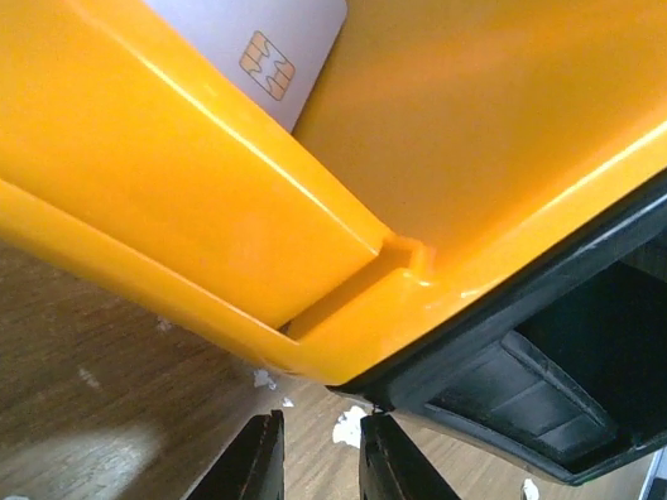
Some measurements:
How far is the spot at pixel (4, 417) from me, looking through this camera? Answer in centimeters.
7.2 centimeters.
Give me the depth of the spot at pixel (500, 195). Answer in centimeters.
6.7 centimeters.
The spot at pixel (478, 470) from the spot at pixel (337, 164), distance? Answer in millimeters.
137 millimeters.
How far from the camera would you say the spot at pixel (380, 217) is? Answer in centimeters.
7.8 centimeters.
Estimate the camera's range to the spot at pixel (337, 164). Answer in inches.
3.6 inches.
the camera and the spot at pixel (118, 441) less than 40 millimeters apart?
No.
